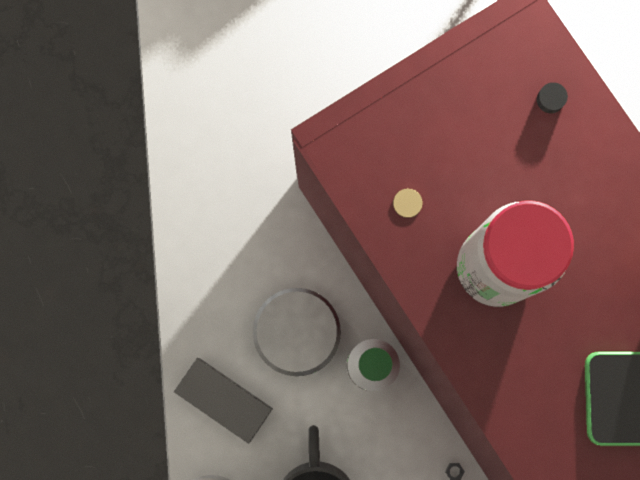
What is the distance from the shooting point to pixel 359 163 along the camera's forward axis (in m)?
0.871

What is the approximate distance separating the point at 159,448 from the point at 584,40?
97.7 cm

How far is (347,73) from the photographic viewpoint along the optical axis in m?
1.096

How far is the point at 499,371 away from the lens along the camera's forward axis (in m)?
0.848

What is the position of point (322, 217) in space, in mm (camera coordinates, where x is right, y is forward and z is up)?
(2, 1034, 22)

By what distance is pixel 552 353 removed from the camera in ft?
2.788

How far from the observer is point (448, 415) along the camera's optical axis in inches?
40.65

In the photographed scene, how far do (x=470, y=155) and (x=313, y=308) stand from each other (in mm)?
245

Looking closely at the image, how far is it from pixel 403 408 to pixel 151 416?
769 millimetres

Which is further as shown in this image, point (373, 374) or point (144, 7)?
point (144, 7)

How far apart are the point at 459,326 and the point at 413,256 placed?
0.067 m

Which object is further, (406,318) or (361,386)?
(361,386)

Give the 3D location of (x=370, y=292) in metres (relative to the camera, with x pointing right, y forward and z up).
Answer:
(0.049, 1.030, -0.051)

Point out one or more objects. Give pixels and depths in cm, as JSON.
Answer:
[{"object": "jar", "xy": [515, 254], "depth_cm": 71.7}, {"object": "mug", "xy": [315, 463], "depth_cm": 97.6}]

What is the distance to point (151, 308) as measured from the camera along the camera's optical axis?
1747 millimetres

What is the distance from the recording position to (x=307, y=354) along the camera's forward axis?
3.357ft

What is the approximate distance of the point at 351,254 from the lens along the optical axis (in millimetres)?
982

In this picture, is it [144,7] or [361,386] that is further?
[144,7]
